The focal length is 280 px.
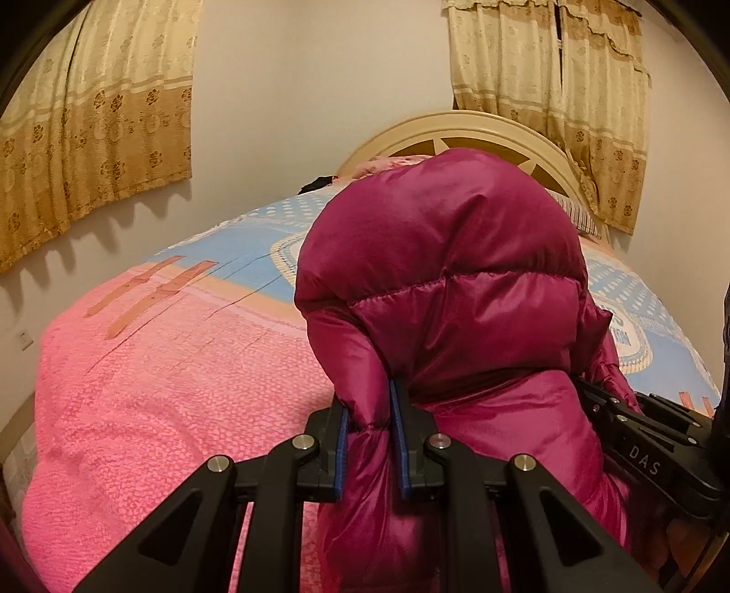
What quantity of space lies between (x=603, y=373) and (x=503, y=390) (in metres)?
0.10

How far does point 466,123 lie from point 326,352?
1839 mm

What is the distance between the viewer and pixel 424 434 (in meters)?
0.08

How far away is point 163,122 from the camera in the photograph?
0.85m

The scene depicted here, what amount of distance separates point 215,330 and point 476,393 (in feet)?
1.12

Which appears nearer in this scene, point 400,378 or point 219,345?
point 400,378

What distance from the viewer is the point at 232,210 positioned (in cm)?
161.3

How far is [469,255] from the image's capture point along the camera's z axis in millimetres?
98

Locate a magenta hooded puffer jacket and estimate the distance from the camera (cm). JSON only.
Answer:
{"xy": [457, 297], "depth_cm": 9.8}

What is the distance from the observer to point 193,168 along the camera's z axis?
1203 mm

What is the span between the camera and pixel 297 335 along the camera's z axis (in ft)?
1.17

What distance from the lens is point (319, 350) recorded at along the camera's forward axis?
0.12m

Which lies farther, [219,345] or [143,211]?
[143,211]

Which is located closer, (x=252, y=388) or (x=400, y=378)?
(x=400, y=378)

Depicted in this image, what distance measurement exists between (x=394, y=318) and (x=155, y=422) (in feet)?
0.85

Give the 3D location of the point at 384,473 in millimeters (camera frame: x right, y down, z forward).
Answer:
(6, 51, 81)

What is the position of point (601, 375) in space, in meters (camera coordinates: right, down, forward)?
(0.149, 0.039, 0.131)

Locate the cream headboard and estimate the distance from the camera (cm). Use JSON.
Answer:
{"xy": [483, 137], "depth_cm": 137.1}

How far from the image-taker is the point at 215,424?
0.725 ft
